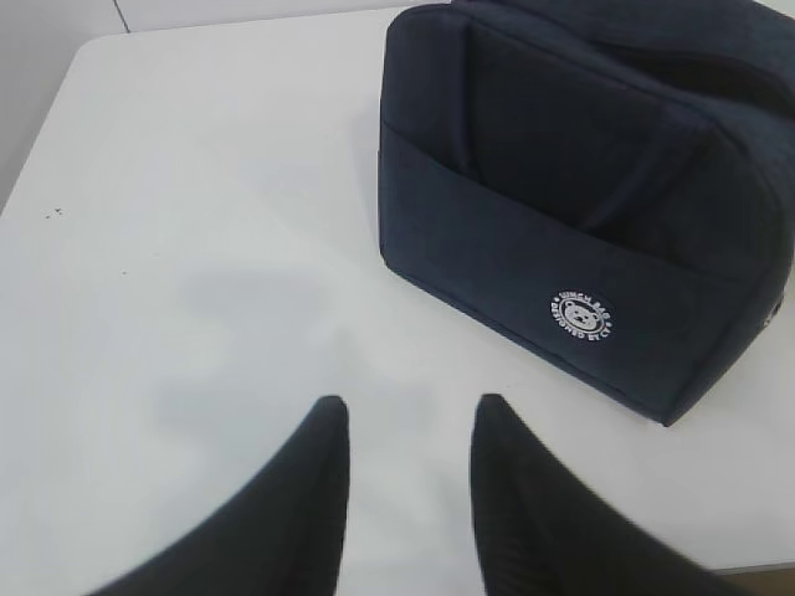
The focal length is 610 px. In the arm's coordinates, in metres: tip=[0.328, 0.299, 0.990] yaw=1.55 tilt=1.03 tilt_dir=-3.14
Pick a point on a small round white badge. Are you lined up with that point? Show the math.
Small round white badge: pixel (583, 318)
Where the gripper would land, going straight down: below the picture
Error right in the picture ~ 0.090 m
Error up in the picture ~ 0.136 m
Picture right, in the arm's axes = (cos(yaw), sin(yaw)) = (cos(1.55), sin(1.55)) = (0.021, 1.000)
Picture up, in the arm's axes = (-sin(yaw), cos(yaw)) = (-1.000, 0.021)
Move = error right * picture right + error up * picture up = 0.090 * (0.021, 1.000) + 0.136 * (-1.000, 0.021) = (-0.134, 0.093) m
Target = tip + move = (0.328, 0.299) + (-0.134, 0.093) = (0.194, 0.392) m
Distance to move = sqrt((-0.134)**2 + 0.093**2) = 0.163 m
Lined up (within 0.02 m)? 0.163 >= 0.02, so no
